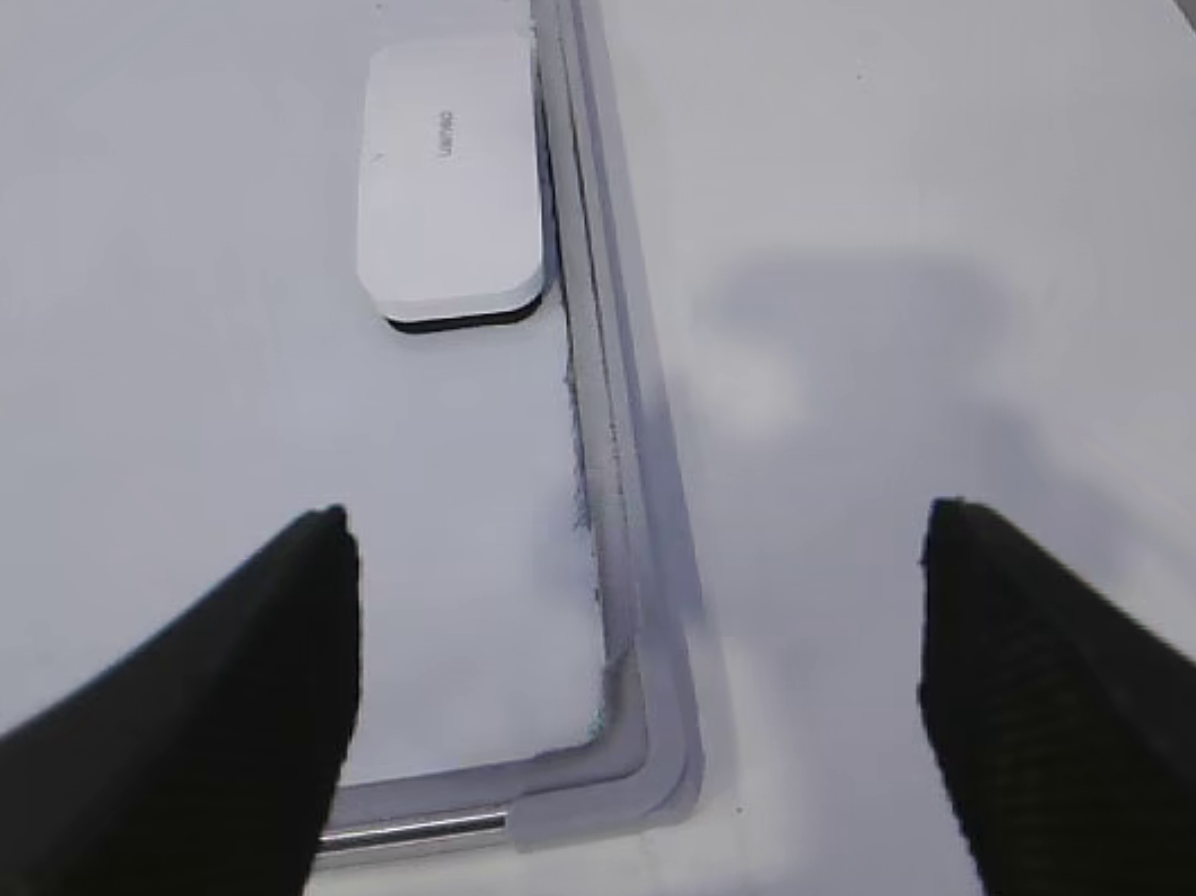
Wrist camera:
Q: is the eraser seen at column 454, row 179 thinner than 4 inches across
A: yes
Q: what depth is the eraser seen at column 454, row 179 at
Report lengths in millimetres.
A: about 375 millimetres
